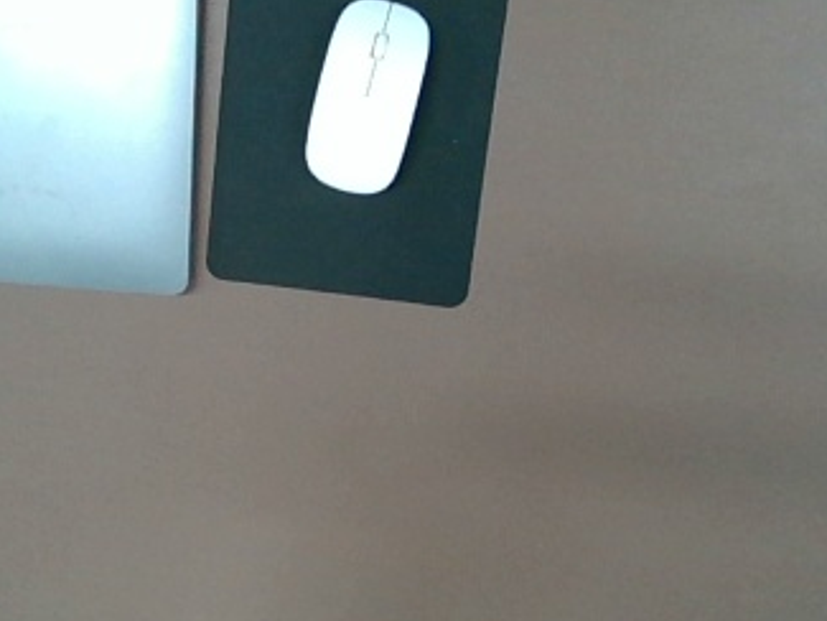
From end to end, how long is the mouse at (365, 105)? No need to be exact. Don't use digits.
eleven centimetres

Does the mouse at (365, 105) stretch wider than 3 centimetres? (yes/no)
yes

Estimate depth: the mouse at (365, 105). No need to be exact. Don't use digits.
fifty-seven centimetres

